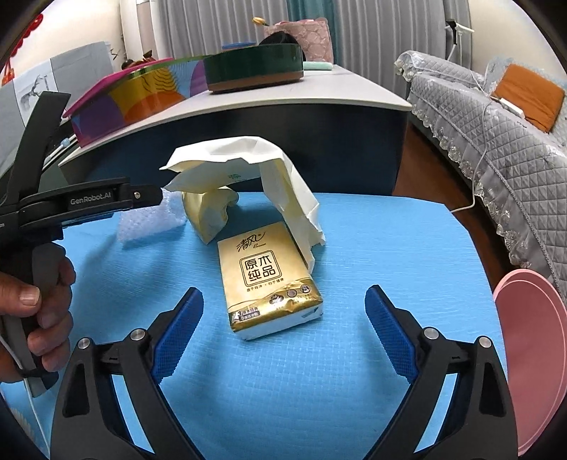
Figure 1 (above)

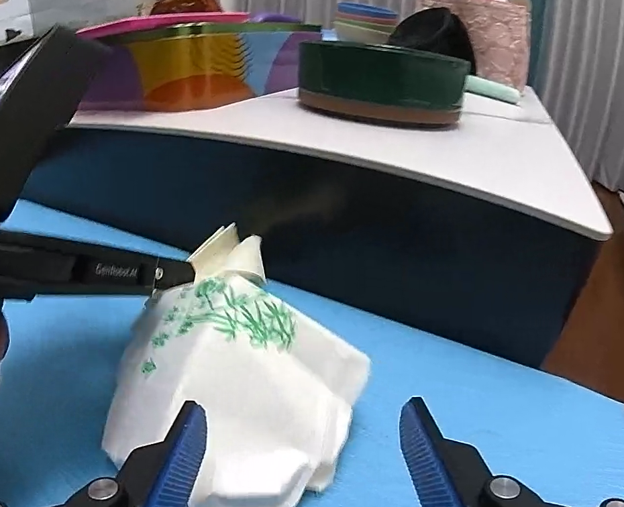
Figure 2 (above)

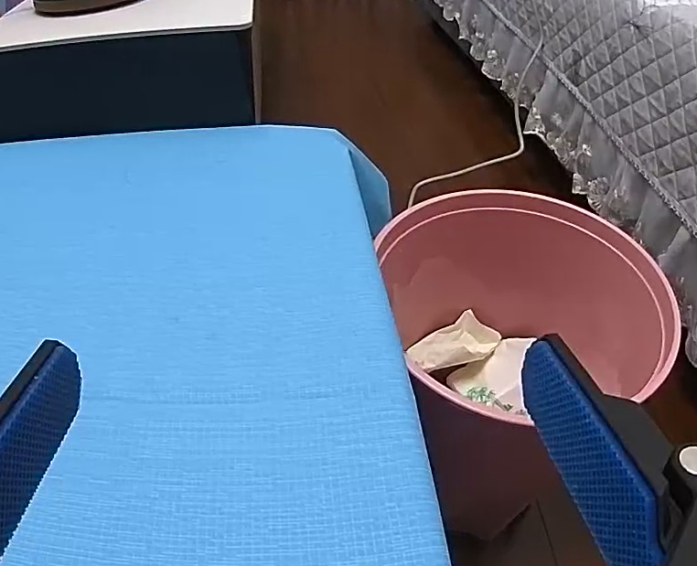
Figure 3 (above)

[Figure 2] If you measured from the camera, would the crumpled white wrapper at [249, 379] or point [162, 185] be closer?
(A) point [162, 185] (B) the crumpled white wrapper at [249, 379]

B

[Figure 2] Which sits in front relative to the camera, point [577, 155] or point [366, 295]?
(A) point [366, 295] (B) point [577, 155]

A

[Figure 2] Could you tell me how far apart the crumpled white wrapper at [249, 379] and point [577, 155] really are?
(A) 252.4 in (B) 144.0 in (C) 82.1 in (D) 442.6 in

C

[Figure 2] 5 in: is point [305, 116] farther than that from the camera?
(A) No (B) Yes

B

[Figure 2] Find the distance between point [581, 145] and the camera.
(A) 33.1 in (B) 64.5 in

B

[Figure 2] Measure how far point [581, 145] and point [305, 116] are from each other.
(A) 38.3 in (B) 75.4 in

B

